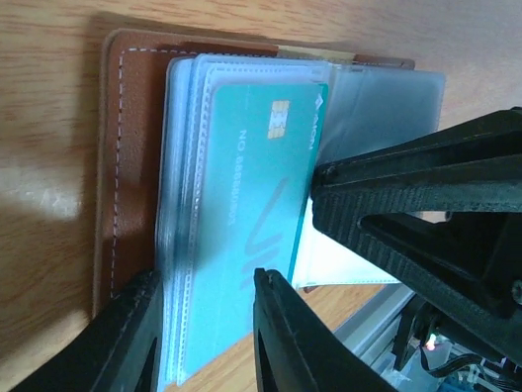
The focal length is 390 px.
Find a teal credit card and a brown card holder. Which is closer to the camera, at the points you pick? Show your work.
Teal credit card: pixel (265, 126), depth ~ 10.6 cm
Brown card holder: pixel (135, 54), depth ~ 8.3 cm
Depths: 8.3 < 10.6
Closer: brown card holder
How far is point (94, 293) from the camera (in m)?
0.095
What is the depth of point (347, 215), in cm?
12.8
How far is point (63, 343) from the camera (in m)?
0.094
